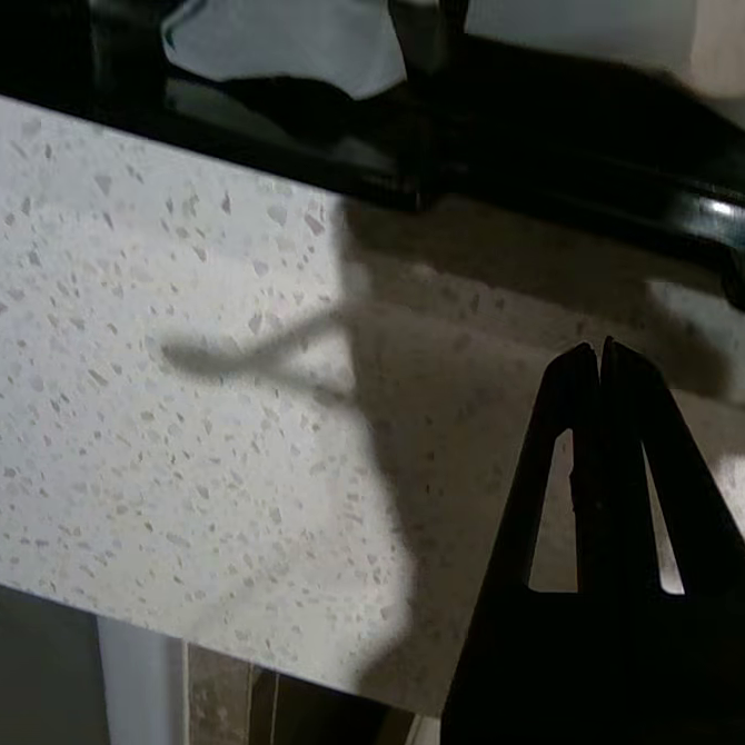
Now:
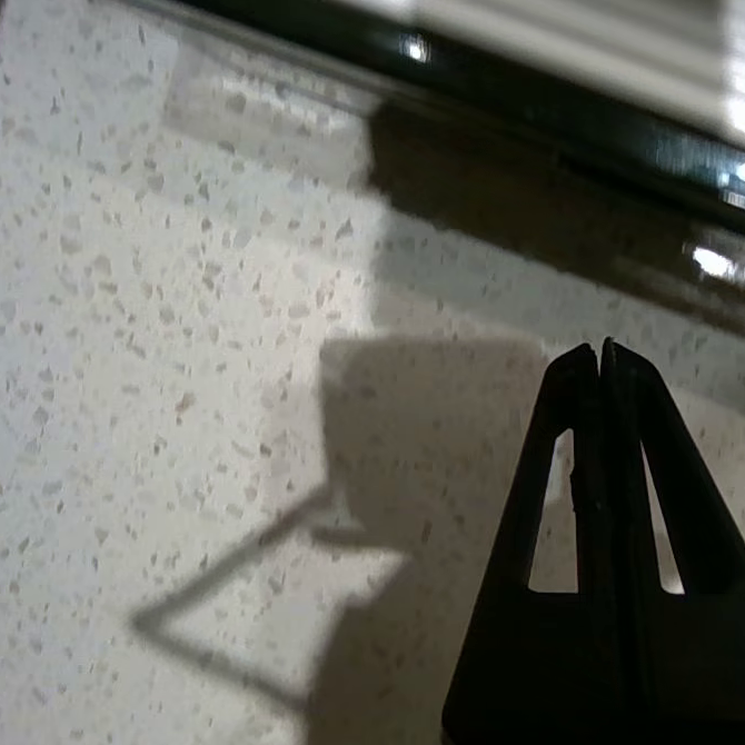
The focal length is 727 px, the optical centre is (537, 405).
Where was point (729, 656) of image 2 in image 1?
on the gripper
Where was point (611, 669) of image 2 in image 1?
on the gripper
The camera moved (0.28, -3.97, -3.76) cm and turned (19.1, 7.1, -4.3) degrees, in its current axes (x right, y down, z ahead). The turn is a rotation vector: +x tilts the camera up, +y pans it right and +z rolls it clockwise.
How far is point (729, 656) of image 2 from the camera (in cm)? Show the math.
Match in image 1: it moves with the camera, so can't triangulate
Depth by eye ≈ 7.7 cm
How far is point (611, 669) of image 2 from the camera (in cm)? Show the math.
Match in image 1: it moves with the camera, so can't triangulate
Depth by eye ≈ 7.6 cm
